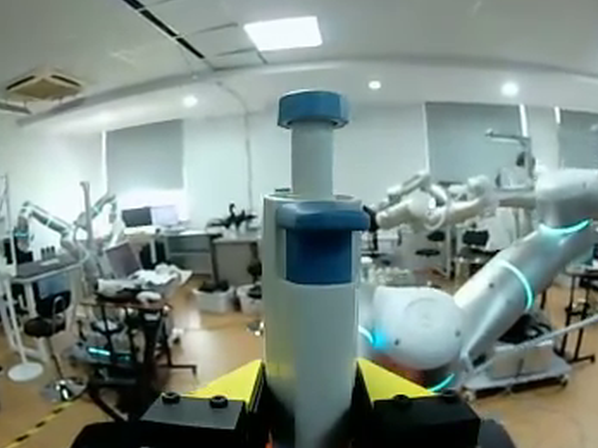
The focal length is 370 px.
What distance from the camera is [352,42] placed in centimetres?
313.3

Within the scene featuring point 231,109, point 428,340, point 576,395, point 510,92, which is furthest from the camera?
point 231,109

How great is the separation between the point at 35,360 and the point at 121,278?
144.9 centimetres

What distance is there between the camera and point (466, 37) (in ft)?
9.225

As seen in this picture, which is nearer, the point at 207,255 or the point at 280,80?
the point at 280,80

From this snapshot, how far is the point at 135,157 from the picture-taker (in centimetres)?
534.1

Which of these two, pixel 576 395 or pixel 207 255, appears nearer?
pixel 576 395

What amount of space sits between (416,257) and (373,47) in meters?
2.643

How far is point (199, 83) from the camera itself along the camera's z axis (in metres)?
3.704

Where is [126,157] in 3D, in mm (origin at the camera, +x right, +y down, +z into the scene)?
(-2772, -1067, 5364)

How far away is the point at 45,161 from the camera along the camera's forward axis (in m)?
4.545

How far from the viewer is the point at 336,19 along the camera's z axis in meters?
2.617

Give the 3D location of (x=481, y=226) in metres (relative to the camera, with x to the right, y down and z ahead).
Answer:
(2.058, 0.027, 3.772)

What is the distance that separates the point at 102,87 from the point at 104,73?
49.0cm

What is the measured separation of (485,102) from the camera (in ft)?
15.826

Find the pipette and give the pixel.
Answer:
(311, 311)

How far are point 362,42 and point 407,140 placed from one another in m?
2.203

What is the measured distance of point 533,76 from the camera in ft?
10.972
